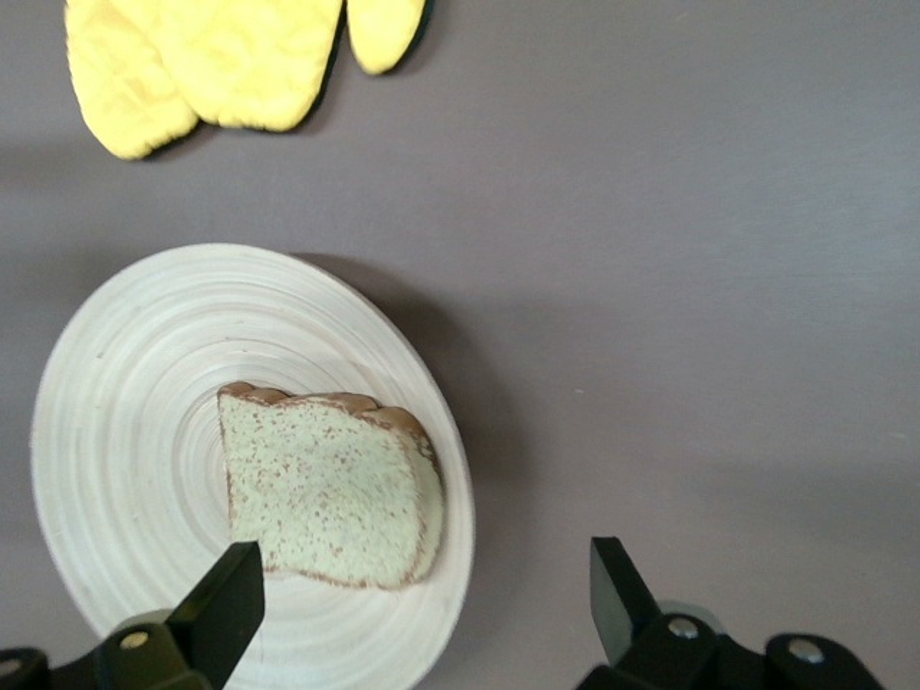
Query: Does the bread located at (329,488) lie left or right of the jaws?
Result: left
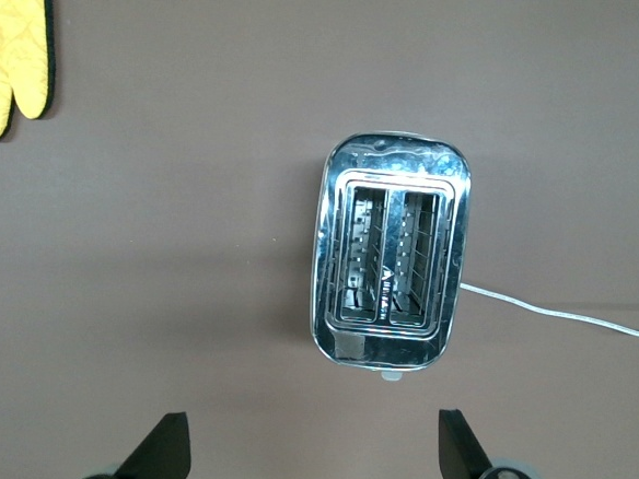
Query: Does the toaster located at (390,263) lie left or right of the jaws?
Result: right
